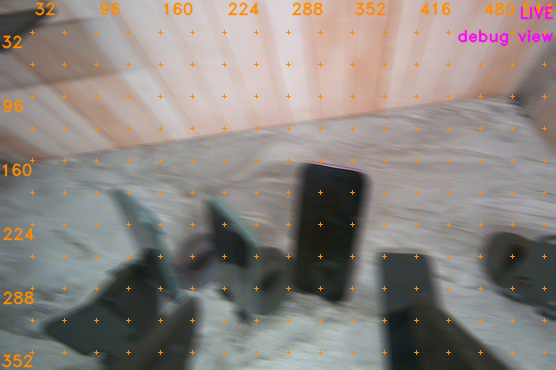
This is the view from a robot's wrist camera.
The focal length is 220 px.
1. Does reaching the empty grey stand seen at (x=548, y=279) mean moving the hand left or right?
Right.
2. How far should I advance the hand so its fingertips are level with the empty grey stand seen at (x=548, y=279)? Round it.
11 centimetres.
